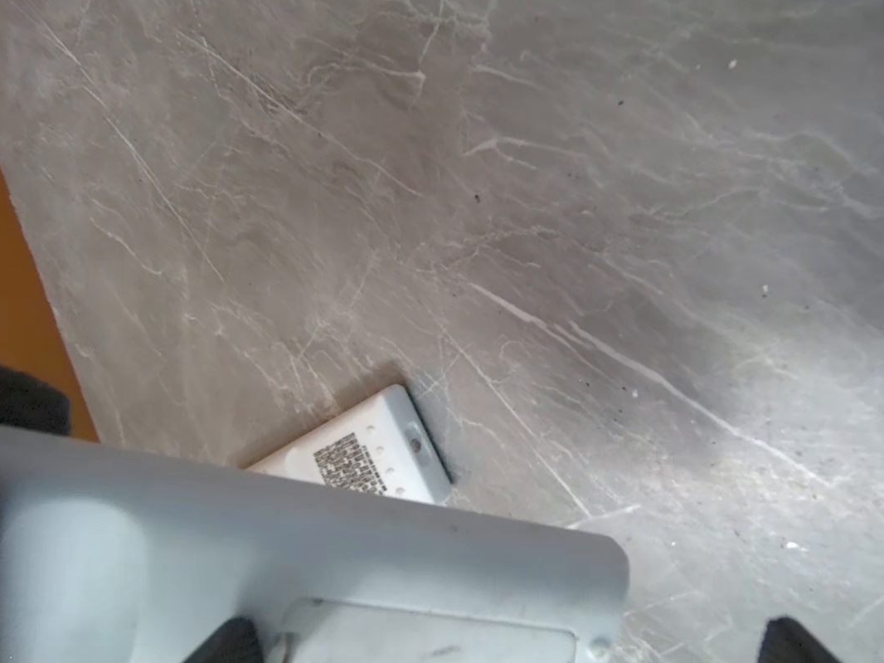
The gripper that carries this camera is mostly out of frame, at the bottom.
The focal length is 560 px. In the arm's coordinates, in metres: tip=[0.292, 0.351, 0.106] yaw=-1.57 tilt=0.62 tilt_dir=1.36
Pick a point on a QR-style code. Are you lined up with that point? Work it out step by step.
QR-style code: pixel (342, 461)
Where the gripper would land, going straight down: (690, 418)
Offset right in the picture ≈ -0.137 m
Offset up in the picture ≈ -0.050 m
Picture right, in the arm's axes = (cos(yaw), sin(yaw)) = (cos(-1.57), sin(-1.57)) = (0.001, -1.000)
Picture up, in the arm's axes = (-sin(yaw), cos(yaw)) = (1.000, 0.001)
Move = offset right * picture right + offset up * picture up = -0.137 * (0.001, -1.000) + (-0.050) * (1.000, 0.001) = (-0.050, 0.137) m
Target = tip + move = (0.292, 0.351) + (-0.050, 0.137) = (0.242, 0.488) m
Length of the move = sqrt((-0.050)^2 + 0.137^2) = 0.146 m
Lined up (within 0.02 m)? 0.146 >= 0.02, so no
